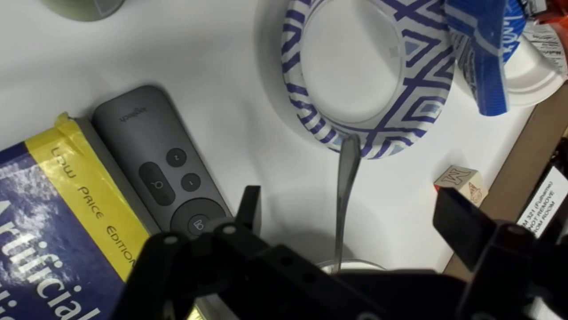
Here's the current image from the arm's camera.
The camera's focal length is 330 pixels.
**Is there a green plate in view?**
Nope.

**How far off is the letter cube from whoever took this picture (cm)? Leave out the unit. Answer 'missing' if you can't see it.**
30.9

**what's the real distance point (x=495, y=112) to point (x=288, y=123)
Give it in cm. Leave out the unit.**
14.8

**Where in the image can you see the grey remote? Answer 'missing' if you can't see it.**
(x=151, y=134)

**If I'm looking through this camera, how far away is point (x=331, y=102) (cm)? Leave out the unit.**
26.1

